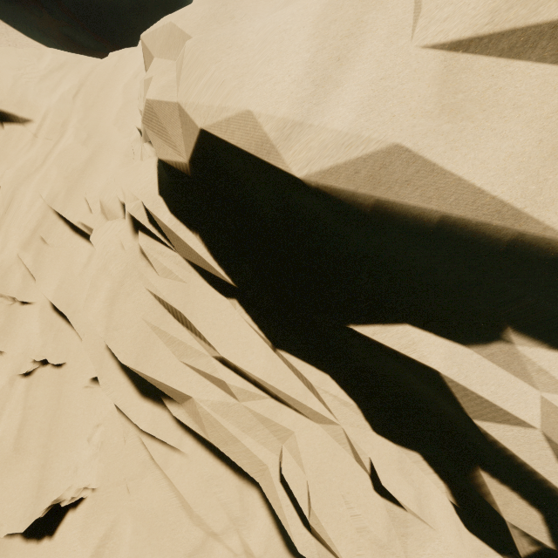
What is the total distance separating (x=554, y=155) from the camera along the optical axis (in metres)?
1.97

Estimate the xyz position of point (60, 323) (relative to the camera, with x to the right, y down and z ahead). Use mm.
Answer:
(-6574, 1325, 8398)

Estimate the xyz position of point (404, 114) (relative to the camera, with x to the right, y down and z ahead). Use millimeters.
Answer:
(950, -1248, 2119)

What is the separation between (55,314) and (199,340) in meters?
6.68

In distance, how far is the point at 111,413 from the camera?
7.52 meters

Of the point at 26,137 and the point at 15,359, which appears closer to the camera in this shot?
the point at 15,359

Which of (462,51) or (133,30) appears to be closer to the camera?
(462,51)

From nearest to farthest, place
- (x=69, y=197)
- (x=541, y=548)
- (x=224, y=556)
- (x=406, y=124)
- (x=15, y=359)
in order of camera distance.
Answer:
(x=406, y=124)
(x=541, y=548)
(x=224, y=556)
(x=15, y=359)
(x=69, y=197)

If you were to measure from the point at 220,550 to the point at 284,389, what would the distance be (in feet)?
15.3

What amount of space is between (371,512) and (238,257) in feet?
13.9

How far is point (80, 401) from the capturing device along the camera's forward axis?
7551 mm

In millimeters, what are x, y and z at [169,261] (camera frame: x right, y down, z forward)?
(-1995, -310, 5086)

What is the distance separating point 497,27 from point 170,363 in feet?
18.9

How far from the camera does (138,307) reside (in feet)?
17.4

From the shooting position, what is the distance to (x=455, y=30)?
213cm

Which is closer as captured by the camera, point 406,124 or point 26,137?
point 406,124

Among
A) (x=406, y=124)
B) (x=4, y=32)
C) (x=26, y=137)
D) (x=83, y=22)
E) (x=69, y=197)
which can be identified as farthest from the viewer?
(x=83, y=22)

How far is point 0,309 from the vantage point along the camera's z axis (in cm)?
848

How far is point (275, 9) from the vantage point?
10.7ft

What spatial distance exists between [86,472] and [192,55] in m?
8.87

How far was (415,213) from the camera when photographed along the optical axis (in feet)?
7.57

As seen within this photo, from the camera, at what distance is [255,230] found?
12.1 ft

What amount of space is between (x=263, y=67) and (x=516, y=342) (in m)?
3.59
